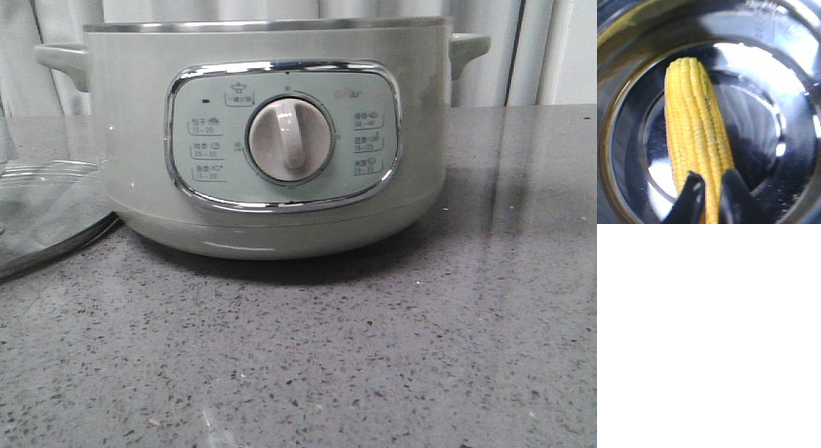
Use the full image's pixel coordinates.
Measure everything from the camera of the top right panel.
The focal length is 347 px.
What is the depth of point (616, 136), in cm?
32.3
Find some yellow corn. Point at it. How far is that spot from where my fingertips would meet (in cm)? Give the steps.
Where the fingertips would meet: pixel (710, 198), depth ≈ 11.7 cm
Yellow corn: pixel (694, 133), depth ≈ 26.6 cm
Forward = object depth − fingertip depth = 26.6 − 11.7 = 14.9 cm
Right of the fingertips ≈ -1.1 cm
Down from the fingertips ≈ -0.9 cm
Total distance = √(forward² + right² + down²) = √(14.9² + (-1.1)² + (-0.9)²) = 15.0 cm
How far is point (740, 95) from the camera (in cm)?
33.2
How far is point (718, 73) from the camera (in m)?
0.337
